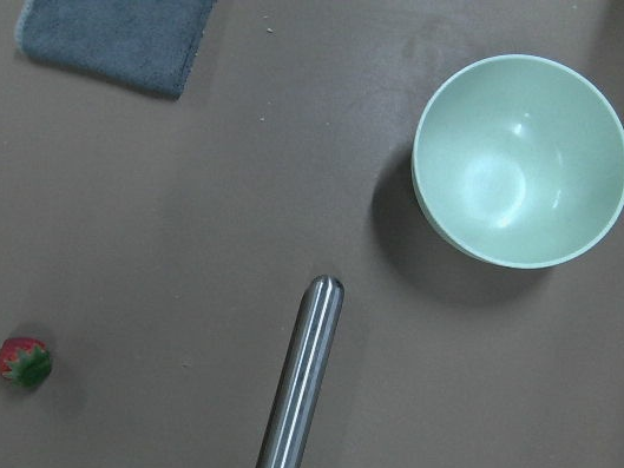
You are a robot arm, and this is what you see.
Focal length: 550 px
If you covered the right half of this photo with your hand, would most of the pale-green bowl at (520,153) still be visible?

no

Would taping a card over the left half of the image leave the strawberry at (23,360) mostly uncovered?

no

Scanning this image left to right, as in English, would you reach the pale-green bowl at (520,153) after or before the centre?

after

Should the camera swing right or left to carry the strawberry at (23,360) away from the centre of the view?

right

